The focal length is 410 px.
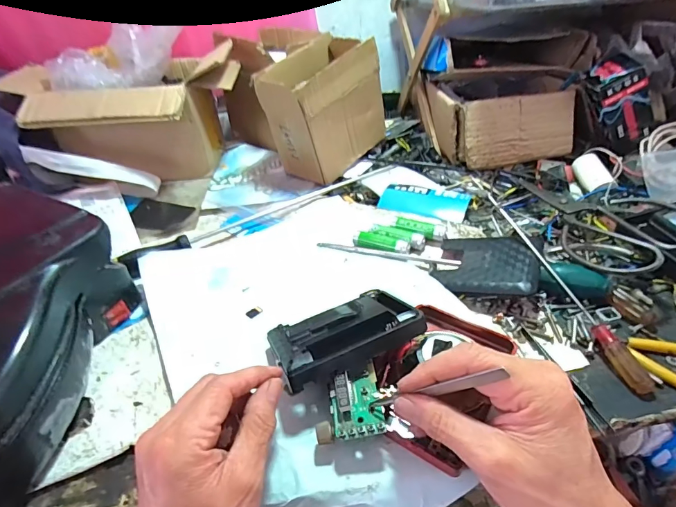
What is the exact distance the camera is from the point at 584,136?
0.558 m

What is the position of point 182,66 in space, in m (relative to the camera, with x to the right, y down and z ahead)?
(-0.238, -0.286, 0.630)

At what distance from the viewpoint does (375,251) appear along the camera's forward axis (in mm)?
453

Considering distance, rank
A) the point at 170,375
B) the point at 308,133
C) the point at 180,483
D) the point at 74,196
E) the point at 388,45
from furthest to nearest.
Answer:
the point at 388,45
the point at 74,196
the point at 308,133
the point at 170,375
the point at 180,483

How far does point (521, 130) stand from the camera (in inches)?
20.60

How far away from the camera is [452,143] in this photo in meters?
0.556

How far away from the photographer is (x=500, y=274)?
382 mm

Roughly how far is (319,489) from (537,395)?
0.154 metres

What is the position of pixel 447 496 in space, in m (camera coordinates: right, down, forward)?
(0.071, 0.159, 0.268)

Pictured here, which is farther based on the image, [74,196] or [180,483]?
[74,196]

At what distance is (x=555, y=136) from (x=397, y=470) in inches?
17.80

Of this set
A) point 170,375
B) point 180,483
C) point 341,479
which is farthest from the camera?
point 170,375

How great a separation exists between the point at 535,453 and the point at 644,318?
0.688 ft

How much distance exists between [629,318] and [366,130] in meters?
0.398

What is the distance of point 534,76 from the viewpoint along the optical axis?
58.3 centimetres

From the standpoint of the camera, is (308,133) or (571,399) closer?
(571,399)

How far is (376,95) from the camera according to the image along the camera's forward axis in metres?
0.583

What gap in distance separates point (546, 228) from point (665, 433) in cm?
23.0

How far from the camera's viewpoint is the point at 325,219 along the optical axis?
516mm

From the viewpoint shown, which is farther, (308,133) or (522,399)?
(308,133)

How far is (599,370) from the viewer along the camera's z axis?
12.77 inches

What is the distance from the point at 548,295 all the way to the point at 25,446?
429mm

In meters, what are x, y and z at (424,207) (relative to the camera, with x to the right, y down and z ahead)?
(0.106, -0.057, 0.506)
